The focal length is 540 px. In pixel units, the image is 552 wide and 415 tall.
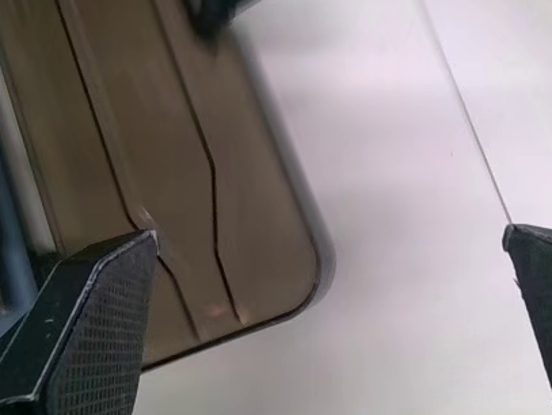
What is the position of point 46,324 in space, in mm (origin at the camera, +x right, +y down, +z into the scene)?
(-28, 14, 63)

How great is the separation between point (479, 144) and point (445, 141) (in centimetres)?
2.6

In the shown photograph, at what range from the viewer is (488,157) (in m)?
0.305

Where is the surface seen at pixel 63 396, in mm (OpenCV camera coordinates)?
(-24, 22, 59)

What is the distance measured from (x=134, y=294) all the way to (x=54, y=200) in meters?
0.110

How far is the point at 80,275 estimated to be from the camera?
0.236 ft

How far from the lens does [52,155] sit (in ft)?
0.616

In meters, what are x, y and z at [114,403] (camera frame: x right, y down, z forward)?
(-0.023, 0.028, 0.075)

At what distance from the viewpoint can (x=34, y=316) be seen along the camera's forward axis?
65 millimetres

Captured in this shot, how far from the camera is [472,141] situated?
30.6cm

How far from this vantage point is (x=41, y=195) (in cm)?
17.9

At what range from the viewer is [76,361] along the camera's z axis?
0.207 feet

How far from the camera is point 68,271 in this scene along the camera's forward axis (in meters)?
0.073

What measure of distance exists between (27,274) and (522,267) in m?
0.140

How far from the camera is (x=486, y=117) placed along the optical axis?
317mm
